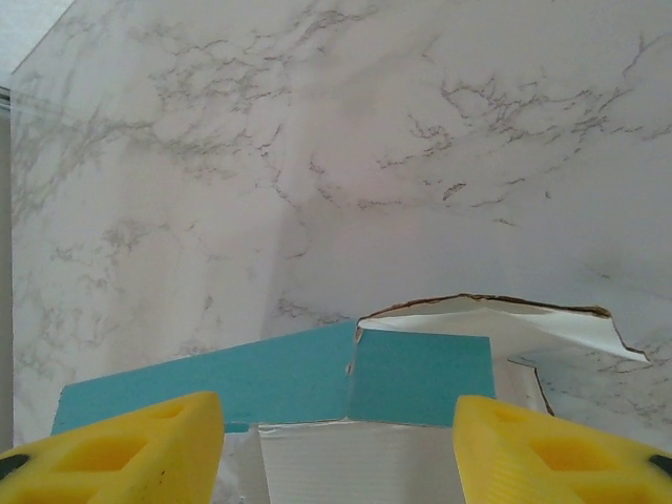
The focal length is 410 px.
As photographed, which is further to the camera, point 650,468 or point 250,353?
point 250,353

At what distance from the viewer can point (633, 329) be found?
0.18m

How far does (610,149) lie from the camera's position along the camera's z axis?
0.19 metres

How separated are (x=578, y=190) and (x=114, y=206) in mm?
442

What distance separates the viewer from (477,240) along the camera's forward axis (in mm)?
224

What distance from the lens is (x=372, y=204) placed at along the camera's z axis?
0.862 ft

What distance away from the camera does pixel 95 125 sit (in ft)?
1.61

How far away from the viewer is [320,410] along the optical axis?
0.424ft

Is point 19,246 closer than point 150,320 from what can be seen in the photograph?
No

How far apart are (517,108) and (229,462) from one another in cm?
32.2

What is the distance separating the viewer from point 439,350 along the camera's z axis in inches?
5.20

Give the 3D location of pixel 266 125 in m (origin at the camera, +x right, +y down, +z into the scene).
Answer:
(-0.054, -0.101, 0.322)

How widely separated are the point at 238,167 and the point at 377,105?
131mm

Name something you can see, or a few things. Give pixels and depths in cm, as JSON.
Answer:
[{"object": "turquoise wall", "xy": [420, 379], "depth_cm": 12.7}]

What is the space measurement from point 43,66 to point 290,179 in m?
0.53

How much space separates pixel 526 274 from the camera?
0.683 ft

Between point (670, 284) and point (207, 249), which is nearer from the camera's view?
point (670, 284)

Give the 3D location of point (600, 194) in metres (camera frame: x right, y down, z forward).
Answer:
(0.124, -0.028, 0.191)
